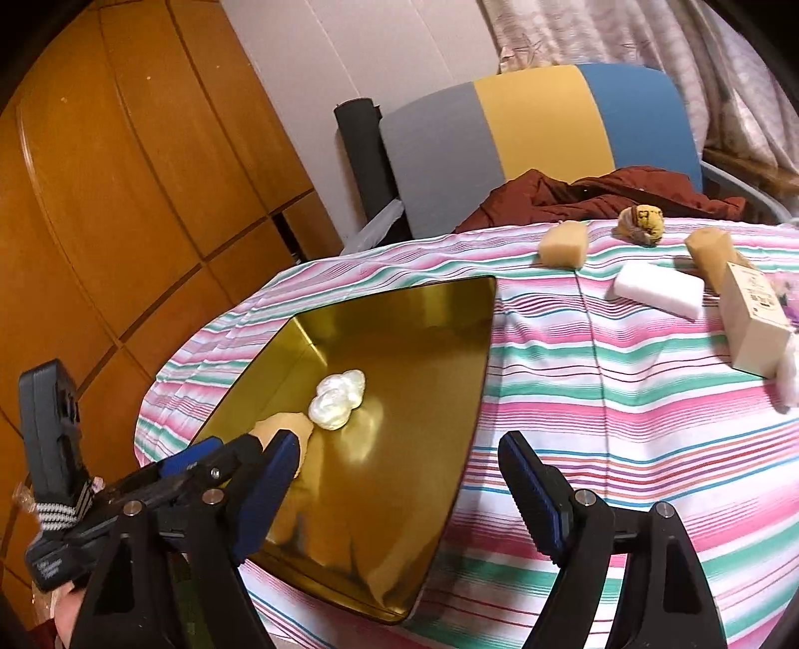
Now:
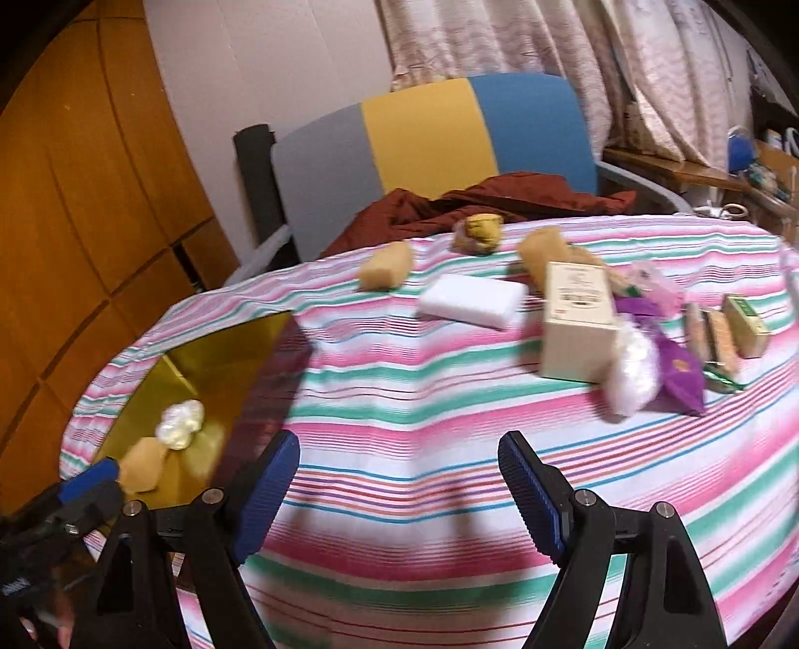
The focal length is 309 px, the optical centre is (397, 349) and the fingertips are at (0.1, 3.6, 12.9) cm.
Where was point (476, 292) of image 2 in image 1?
[668, 282]
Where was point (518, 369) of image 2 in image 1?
[714, 359]
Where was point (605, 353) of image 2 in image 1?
[781, 351]
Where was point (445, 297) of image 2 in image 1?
[640, 283]
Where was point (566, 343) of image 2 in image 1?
[759, 338]
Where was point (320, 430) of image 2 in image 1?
[551, 410]
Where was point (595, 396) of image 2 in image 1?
[770, 388]
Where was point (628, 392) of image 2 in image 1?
[797, 386]
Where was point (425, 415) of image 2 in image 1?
[651, 398]
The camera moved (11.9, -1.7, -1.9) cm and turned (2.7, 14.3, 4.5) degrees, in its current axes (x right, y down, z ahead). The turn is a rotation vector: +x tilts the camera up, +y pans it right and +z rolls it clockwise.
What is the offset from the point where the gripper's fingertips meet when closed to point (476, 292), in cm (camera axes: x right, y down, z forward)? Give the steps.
In image 1: (668, 282)
Lens distortion: too large to triangulate
Depth by eye ≈ 28.1 cm
Right of the camera ≈ 7.5 cm
Down from the camera ≈ -5.4 cm
From the fingertips = (right, down, depth) − fingertips = (7.5, -5.4, 28.1) − (0.1, 3.6, 12.9) = (7.4, -9.0, 15.2) cm
Is that point where the fingertips would close? no
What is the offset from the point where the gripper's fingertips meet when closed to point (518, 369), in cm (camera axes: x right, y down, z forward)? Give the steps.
In image 1: (714, 359)
Lens distortion: too large to triangulate
Depth by eye ≈ 22.3 cm
Right of the camera ≈ 9.2 cm
Down from the camera ≈ 1.5 cm
From the fingertips = (right, down, depth) − fingertips = (9.2, 1.5, 22.3) − (0.1, 3.6, 12.9) = (9.1, -2.1, 9.4) cm
Is that point where the fingertips would close? no
